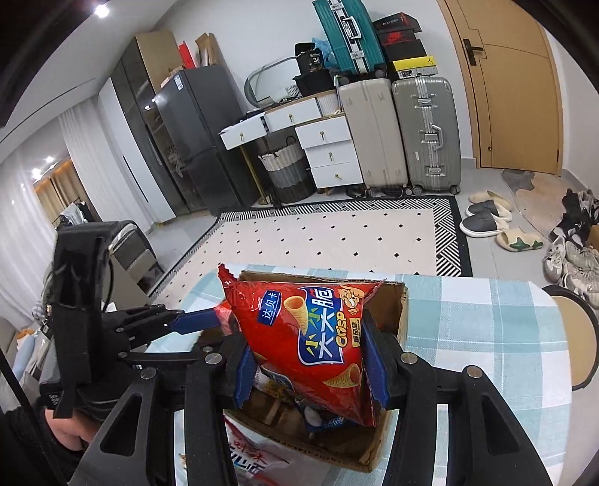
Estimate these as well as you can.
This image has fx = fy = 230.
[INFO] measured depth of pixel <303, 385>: 9 centimeters
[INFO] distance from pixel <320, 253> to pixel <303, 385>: 126 centimeters
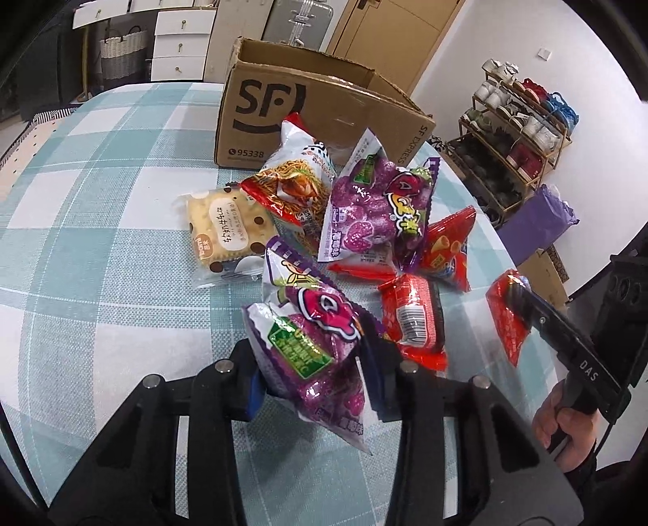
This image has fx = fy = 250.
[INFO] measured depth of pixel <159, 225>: 21 centimeters
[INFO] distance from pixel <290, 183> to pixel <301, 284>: 9 centimeters
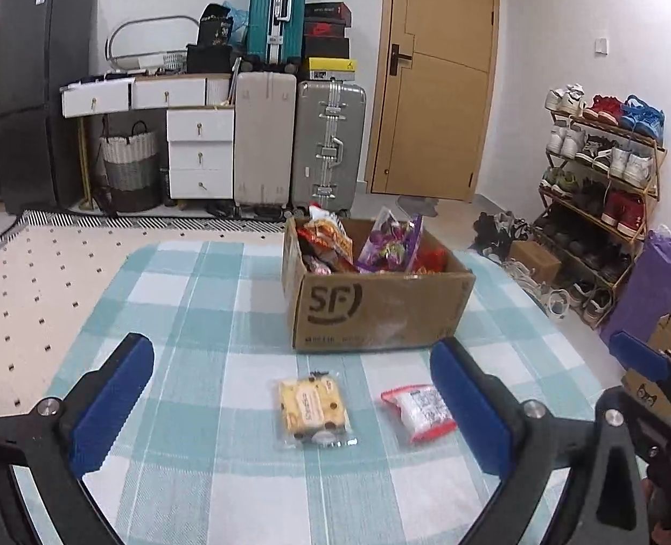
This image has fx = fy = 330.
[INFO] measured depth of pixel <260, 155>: 203 centimeters
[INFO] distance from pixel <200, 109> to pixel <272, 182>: 69 centimeters
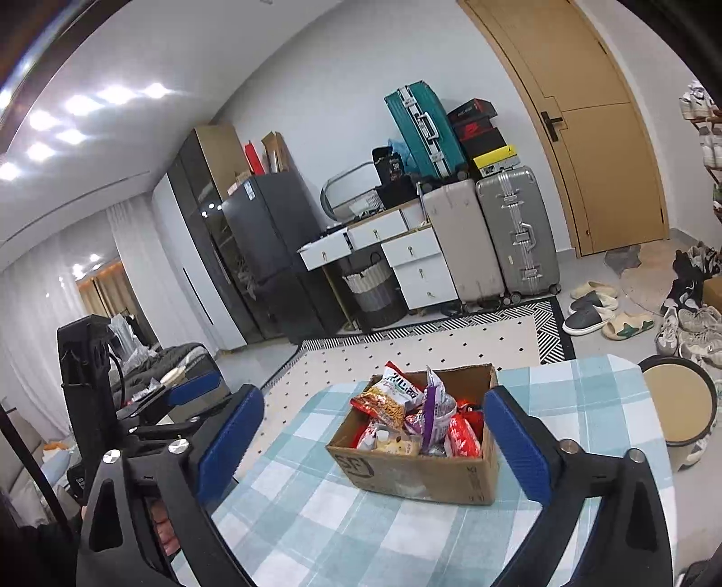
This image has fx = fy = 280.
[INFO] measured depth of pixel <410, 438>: 36 centimeters
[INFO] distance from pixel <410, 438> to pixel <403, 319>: 189 centimeters
